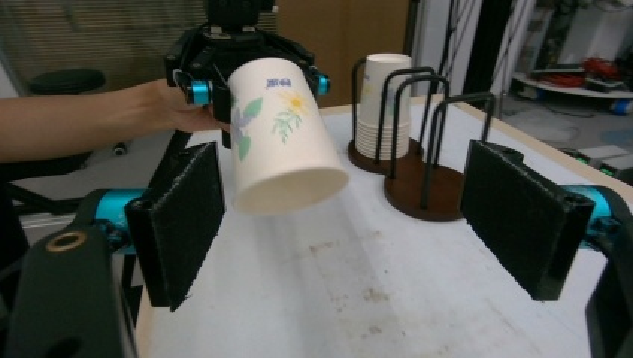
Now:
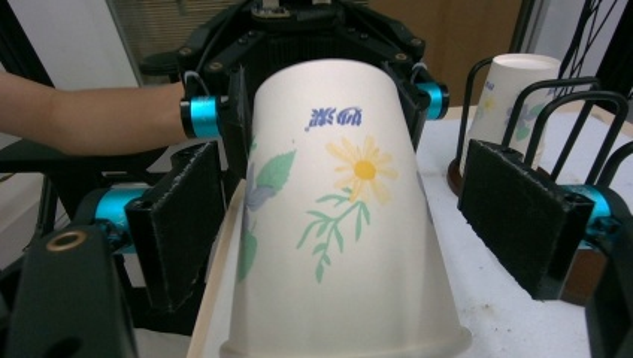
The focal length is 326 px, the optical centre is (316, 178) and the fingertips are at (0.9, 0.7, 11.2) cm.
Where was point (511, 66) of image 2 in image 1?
[379, 61]
